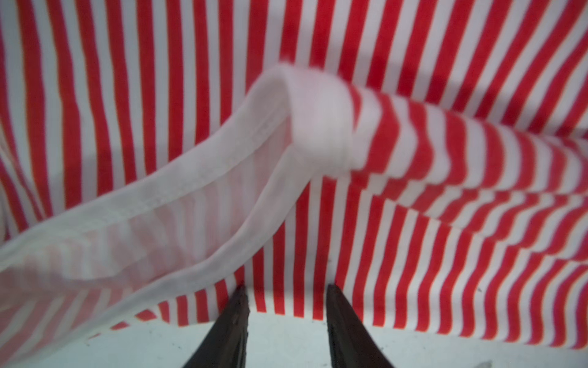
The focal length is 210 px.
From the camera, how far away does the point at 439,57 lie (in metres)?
0.069

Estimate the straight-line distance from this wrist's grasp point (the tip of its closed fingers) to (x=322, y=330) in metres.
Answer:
0.029

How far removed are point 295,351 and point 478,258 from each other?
100mm

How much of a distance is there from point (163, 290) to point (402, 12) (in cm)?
14.0

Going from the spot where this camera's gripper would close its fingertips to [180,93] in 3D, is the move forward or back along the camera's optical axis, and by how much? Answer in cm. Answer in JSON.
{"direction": "back", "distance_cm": 2.0}

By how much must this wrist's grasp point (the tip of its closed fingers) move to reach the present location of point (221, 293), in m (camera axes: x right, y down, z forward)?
(-0.033, -0.001, 0.002)

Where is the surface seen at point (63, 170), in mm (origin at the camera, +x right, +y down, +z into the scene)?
(-93, -4, 84)

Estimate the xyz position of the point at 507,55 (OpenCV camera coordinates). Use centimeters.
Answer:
(7.2, -3.9, 6.8)

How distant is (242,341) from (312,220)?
5.2 centimetres

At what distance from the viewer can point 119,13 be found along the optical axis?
0.067 meters

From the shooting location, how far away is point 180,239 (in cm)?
9.0

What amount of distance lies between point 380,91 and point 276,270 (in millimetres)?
81

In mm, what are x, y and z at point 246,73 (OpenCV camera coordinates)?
(-16, -36, 74)

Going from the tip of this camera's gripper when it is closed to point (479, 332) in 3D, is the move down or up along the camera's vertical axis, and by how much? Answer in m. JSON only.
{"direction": "down", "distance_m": 0.019}

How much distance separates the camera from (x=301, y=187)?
82 millimetres

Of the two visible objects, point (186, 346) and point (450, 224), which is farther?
point (186, 346)

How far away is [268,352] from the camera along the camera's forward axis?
0.113m

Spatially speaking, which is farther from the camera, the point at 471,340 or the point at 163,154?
the point at 471,340

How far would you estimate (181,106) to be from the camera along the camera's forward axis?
0.077 metres

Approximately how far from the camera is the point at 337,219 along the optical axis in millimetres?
87

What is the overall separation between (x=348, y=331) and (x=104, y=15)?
0.414ft

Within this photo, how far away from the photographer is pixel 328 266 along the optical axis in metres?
0.093

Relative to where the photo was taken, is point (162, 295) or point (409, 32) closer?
point (409, 32)

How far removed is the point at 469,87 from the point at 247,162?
83mm

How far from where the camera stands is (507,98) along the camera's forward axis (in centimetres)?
7.2
